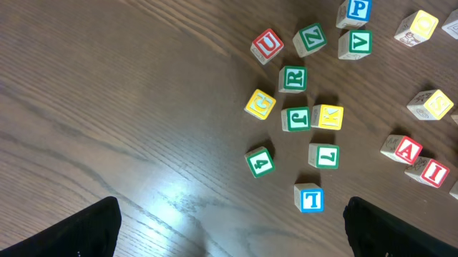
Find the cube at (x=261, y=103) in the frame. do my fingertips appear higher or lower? lower
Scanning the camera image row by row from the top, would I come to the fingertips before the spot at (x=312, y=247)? yes
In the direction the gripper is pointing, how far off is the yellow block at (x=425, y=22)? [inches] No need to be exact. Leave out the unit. 10
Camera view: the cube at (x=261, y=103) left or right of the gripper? right
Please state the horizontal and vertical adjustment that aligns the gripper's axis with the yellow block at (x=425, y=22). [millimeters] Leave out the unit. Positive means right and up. (253, 65)
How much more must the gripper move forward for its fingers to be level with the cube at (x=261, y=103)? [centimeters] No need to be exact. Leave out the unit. 21
